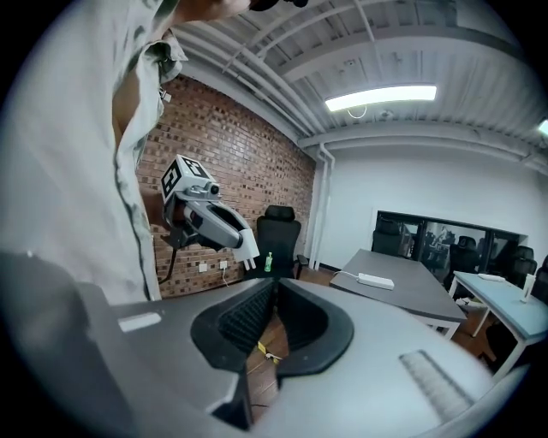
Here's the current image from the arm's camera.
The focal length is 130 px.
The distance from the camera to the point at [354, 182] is 205.3cm.
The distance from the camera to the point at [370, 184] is 187.4cm.
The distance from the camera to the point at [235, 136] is 122.7cm.
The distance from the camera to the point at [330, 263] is 223.0cm.
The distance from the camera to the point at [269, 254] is 123.5cm.
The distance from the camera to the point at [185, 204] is 16.3cm.
